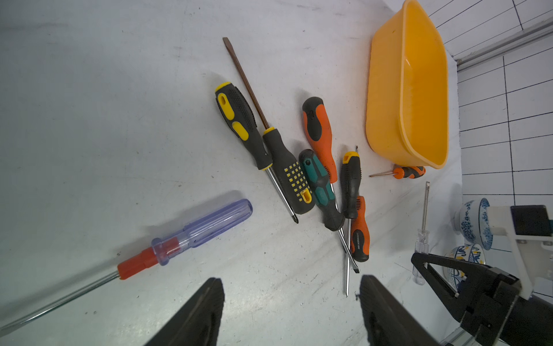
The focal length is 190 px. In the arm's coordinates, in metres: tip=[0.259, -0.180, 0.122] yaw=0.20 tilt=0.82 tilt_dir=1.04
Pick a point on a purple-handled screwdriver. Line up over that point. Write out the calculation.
Purple-handled screwdriver: at (209, 219)
Going straight down, the gripper lands at: (218, 240)
Offset right in the picture ≈ -0.011 m
Offset up in the picture ≈ 0.021 m
Picture right, in the arm's axes = (cos(yaw), sin(yaw)) = (cos(0.20), sin(0.20)) = (0.980, 0.199)
Picture up, in the arm's axes = (-sin(yaw), cos(yaw)) = (-0.199, 0.980)
Move = offset right × picture right + offset up × picture up = -0.011 × (0.980, 0.199) + 0.021 × (-0.199, 0.980) = (-0.015, 0.018) m
Goal = tip + move = (0.259, -0.180) + (-0.015, 0.018) = (0.244, -0.162) m
Distance to move = √((-0.015)² + 0.018²) = 0.023 m
Lined up already (within 0.02 m)? 0.023 ≥ 0.02, so no
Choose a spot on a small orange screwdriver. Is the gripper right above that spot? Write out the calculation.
Small orange screwdriver: at (409, 172)
Going straight down, the gripper lands at: (218, 240)
Offset right in the picture ≈ 0.328 m
Offset up in the picture ≈ 0.076 m
Picture right, in the arm's axes = (cos(yaw), sin(yaw)) = (cos(0.20), sin(0.20)) = (0.980, 0.199)
Picture up, in the arm's axes = (-sin(yaw), cos(yaw)) = (-0.199, 0.980)
Move = offset right × picture right + offset up × picture up = 0.328 × (0.980, 0.199) + 0.076 × (-0.199, 0.980) = (0.306, 0.140) m
Goal = tip + move = (0.259, -0.180) + (0.306, 0.140) = (0.565, -0.040) m
Distance to move = √(0.306² + 0.140²) = 0.337 m
Lined up (within 0.02 m)? 0.337 ≥ 0.02, so no
